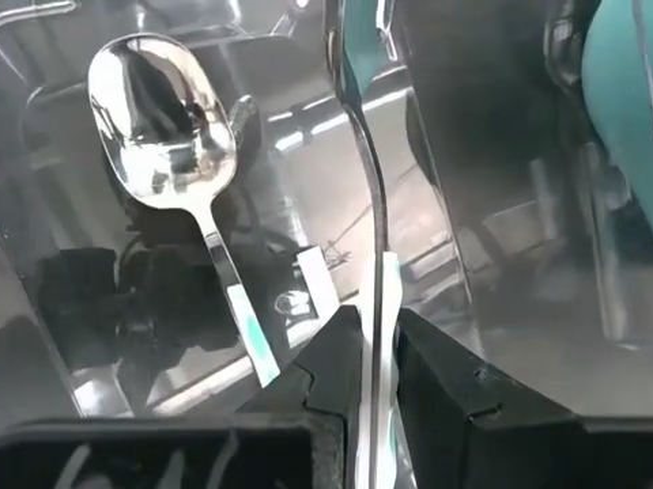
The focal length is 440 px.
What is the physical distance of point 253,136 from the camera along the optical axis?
146 millimetres

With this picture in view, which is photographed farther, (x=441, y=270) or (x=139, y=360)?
(x=441, y=270)

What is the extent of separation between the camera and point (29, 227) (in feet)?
0.42

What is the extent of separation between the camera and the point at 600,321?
20.4 centimetres

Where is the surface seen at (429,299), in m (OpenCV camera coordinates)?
(0.040, 0.021, 0.170)

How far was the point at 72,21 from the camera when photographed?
0.13 m

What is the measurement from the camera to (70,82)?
0.12 meters

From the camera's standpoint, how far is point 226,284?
14.6 centimetres

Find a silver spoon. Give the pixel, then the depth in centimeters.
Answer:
(378, 204), 16.2 centimeters

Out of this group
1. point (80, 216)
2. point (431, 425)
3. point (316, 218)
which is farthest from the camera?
point (316, 218)

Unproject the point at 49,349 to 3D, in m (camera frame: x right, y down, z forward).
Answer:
(-0.083, 0.031, 0.132)

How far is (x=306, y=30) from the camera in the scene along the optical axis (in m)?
0.15

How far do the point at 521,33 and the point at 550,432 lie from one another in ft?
0.61

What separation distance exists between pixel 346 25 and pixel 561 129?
10.5cm

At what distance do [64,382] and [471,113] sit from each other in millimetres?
171

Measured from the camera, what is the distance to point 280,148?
0.15 metres

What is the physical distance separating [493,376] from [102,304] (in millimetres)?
115

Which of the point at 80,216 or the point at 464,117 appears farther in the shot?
the point at 464,117
